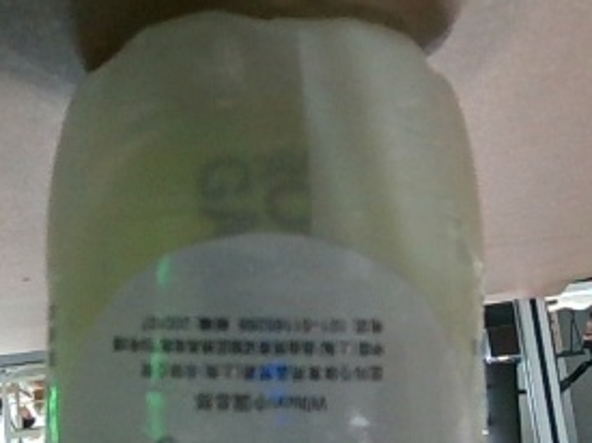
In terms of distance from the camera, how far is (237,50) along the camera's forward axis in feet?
0.363

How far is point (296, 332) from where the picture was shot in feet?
0.343

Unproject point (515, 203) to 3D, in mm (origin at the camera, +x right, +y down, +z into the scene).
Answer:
(88, -7, 331)

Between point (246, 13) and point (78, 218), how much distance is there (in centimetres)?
3.7

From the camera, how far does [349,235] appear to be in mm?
108

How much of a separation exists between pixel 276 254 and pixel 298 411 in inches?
0.78

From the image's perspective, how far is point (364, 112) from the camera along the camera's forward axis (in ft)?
0.368

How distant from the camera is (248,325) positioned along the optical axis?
10.5 cm

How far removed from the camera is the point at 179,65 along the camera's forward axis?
111 millimetres

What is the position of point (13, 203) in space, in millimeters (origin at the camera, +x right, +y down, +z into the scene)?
(-73, -5, 218)

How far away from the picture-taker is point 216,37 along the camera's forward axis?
11.1cm

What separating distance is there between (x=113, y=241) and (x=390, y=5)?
0.051 meters

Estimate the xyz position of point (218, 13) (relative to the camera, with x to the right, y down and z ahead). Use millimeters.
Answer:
(-11, -28, 114)

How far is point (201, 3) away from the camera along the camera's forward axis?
112mm

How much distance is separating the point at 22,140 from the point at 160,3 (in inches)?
2.61

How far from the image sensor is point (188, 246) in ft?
0.352
